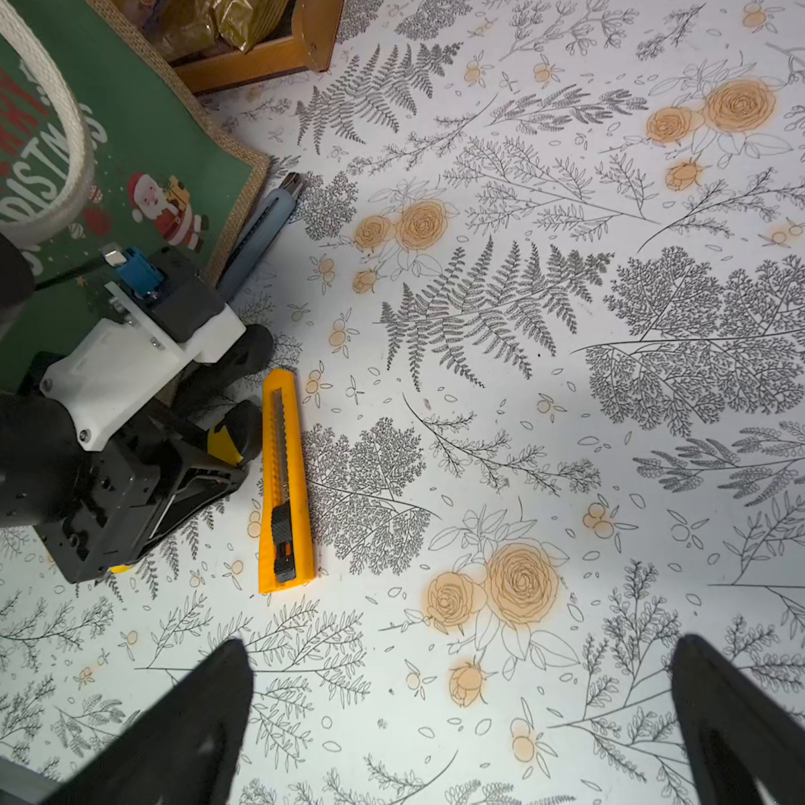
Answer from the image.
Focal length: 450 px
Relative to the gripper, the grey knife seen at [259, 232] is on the left.
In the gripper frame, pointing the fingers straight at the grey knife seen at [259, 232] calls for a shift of 15.9 centimeters to the left and 4.3 centimeters up.
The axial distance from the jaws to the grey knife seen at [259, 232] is 31.5 centimeters.
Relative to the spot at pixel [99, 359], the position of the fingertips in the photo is lower.
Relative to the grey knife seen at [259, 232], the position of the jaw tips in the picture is lower.
